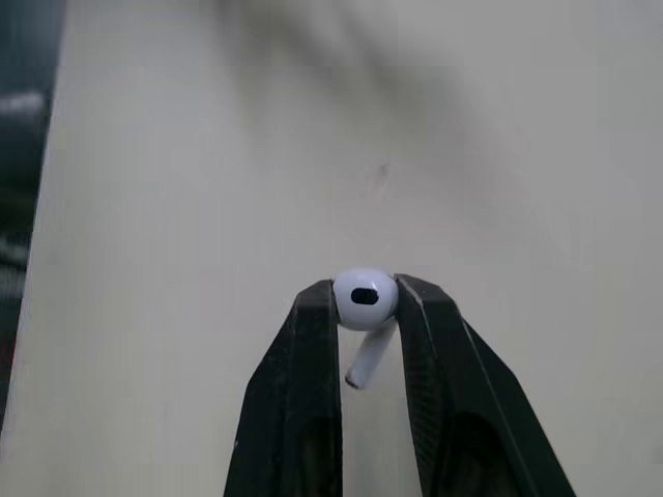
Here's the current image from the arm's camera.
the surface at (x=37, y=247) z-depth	19.2 cm
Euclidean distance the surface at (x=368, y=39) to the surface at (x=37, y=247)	22.2 cm
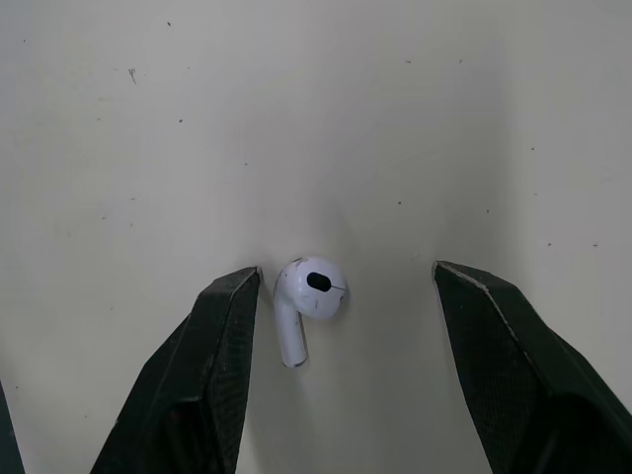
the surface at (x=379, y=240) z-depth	10.1 cm
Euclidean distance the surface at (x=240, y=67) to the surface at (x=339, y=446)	10.6 cm
